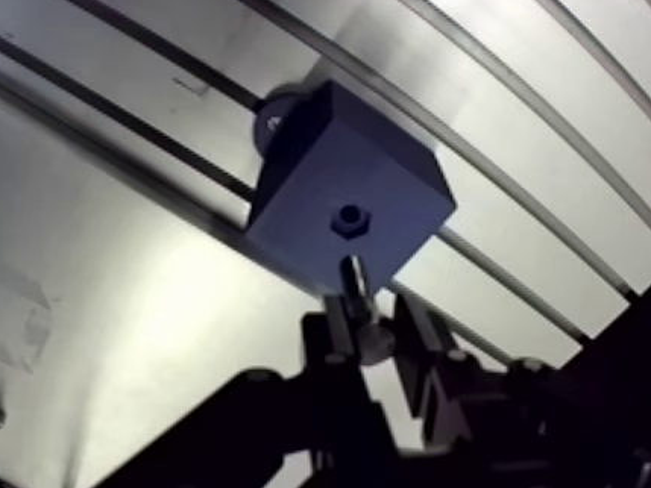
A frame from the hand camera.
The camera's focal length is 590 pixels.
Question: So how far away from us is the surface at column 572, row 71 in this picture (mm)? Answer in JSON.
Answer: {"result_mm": 306}

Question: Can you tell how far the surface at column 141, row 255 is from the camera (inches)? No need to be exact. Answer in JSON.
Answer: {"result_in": 14}

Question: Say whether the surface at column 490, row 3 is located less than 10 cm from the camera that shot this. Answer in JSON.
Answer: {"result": false}

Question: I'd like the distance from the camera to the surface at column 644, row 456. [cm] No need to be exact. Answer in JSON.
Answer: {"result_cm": 10}

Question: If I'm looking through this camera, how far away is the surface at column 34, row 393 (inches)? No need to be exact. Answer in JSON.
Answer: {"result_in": 17}

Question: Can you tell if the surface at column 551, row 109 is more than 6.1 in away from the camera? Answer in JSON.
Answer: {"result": true}

